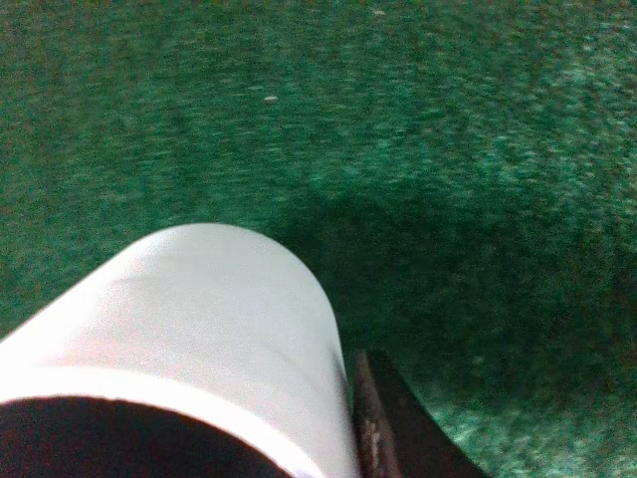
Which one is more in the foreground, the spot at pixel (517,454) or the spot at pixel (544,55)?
spot at pixel (544,55)

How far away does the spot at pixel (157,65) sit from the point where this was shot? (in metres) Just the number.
0.196

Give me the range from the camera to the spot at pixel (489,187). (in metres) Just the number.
0.192

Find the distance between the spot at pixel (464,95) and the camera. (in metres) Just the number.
0.186

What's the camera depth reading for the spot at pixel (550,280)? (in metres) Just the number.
0.197

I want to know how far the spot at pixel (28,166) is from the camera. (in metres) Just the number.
0.210

